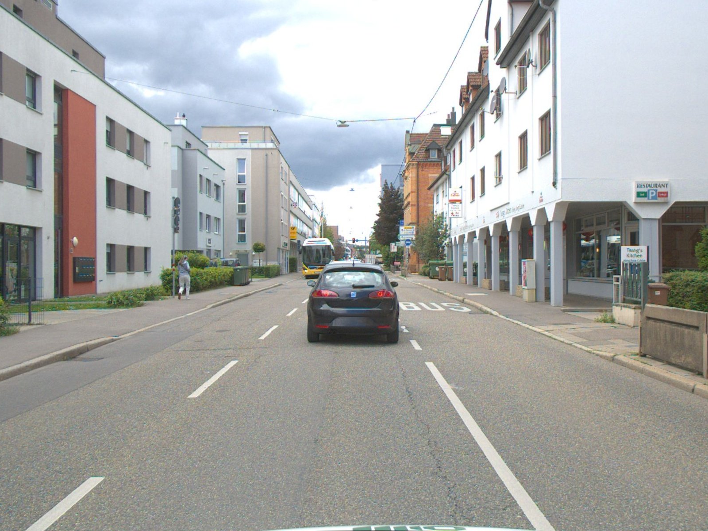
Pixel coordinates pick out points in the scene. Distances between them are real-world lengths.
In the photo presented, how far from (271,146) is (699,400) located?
64.7 metres

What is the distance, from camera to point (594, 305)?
72.1 feet

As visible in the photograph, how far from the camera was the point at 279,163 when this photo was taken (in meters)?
71.9

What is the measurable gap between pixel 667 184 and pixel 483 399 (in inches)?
624

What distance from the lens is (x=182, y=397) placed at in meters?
8.20

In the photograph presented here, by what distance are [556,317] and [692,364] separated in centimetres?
919

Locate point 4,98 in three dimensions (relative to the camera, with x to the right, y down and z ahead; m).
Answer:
(-11.72, -5.33, 24.21)

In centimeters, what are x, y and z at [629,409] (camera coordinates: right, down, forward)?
(291, 145, 747)

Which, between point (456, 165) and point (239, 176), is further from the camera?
point (239, 176)

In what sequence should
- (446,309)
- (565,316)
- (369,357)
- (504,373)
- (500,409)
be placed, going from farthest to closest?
(446,309) → (565,316) → (369,357) → (504,373) → (500,409)

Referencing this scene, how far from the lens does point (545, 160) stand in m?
23.3

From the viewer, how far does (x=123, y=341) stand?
14.5m

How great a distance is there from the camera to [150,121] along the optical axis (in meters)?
41.6

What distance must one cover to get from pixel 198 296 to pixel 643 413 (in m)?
23.2

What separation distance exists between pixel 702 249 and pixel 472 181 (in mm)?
23522

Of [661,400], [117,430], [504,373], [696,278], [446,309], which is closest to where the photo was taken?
[117,430]

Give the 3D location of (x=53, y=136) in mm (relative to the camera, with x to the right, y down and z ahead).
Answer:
(-11727, -4815, 28158)

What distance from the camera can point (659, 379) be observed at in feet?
31.0

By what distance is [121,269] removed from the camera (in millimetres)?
36297

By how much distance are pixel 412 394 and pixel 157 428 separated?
9.66ft

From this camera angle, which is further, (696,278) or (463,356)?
(696,278)

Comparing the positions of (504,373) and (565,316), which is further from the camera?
(565,316)

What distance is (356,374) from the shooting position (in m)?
9.46
